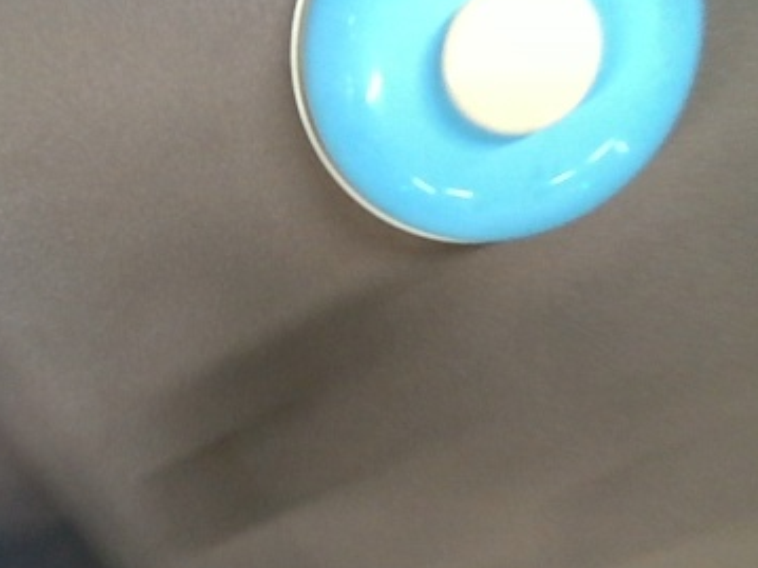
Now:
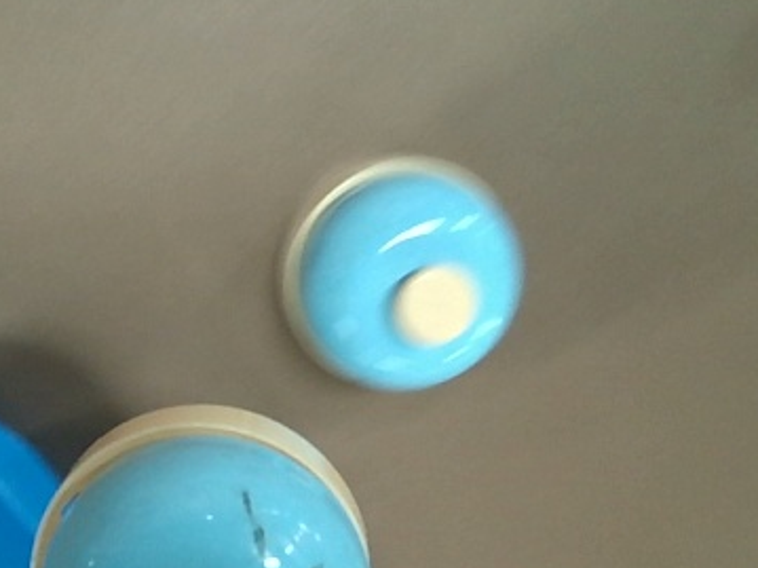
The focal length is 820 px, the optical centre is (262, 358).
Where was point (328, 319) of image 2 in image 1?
[337, 84]
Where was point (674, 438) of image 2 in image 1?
out of view
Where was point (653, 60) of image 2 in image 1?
out of view
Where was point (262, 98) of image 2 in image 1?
out of view
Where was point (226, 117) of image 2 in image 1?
out of view
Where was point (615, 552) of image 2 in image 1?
out of view
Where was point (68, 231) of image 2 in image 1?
out of view
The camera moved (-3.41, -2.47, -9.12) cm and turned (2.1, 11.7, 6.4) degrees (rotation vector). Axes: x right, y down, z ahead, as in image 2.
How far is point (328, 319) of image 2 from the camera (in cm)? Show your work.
In image 1: (337, 84)
Lens distortion: small
With the camera's turn undone = (337, 84) rotated by (-2.1, -11.7, -6.4) degrees = (140, 118)
Shift in y = 118 - 319 = -201 px
Pixels from centre = 118 - 358 = -240 px
Depth = (focal length · move down - pixels from centre · move ahead) / shift = (820 · (-2.47) - (-240) · (-9.12)) / (-201) = (-2025.4 - 2188.8) / (-201) = -4214.2 / (-201) = 21.0 cm
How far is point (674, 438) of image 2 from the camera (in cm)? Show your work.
In image 1: out of view, so can't triangulate
Depth ≈ 27.2 cm
